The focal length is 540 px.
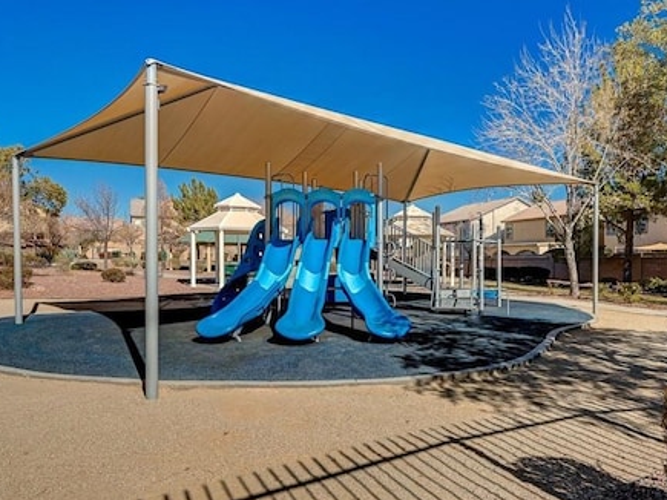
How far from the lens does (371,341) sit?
8477 mm

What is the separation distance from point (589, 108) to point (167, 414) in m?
18.3

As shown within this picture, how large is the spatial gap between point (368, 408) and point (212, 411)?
1.47 metres

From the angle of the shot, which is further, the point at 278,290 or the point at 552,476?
the point at 278,290

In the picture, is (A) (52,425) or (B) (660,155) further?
(B) (660,155)

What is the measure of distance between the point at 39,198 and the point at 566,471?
1578 inches

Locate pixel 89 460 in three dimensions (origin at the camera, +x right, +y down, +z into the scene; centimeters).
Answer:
(-171, 149, 395)

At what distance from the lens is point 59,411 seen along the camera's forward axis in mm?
5189

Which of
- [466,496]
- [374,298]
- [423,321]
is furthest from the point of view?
[423,321]

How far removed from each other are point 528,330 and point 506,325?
64 centimetres

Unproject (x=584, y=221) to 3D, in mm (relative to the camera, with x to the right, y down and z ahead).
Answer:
(10677, -1208, 22042)

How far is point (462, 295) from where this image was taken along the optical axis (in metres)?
12.2

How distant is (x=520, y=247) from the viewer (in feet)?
133

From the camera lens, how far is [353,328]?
980cm

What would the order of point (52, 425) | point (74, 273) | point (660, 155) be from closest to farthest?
point (52, 425)
point (660, 155)
point (74, 273)

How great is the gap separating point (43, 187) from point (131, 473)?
38.4 meters

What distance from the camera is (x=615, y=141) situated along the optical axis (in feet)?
59.9

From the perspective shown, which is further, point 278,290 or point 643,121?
point 643,121

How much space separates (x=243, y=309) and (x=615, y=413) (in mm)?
5564

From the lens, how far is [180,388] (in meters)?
5.98

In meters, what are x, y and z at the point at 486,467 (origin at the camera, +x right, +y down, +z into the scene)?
(1.07, 1.51, 3.65)

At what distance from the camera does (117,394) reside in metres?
5.80

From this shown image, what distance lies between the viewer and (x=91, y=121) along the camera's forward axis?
30.6ft
